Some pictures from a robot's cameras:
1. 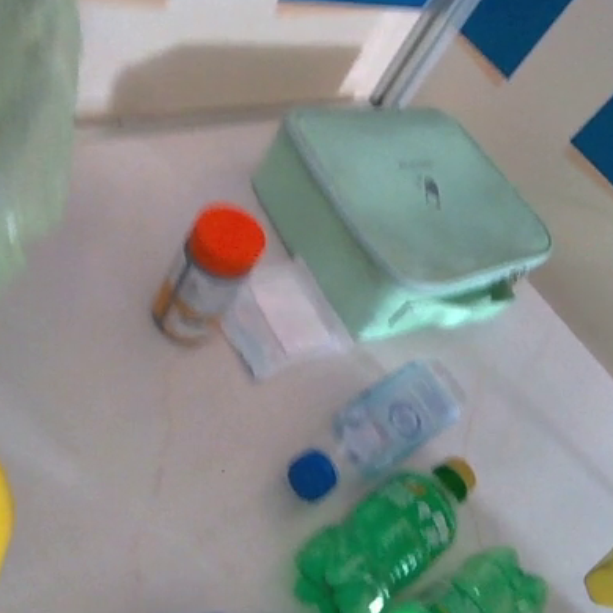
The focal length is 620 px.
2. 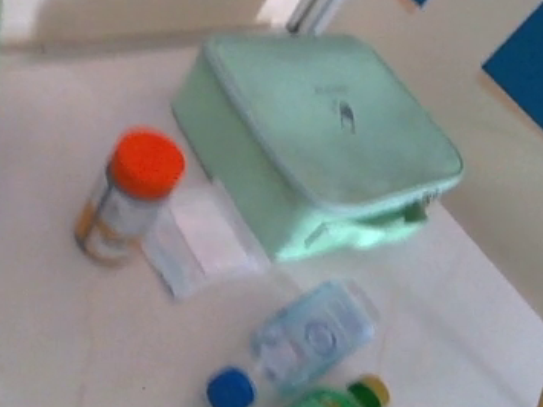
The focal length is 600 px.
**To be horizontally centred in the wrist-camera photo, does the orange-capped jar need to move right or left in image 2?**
Right

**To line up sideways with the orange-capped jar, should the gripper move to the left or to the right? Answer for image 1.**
Left

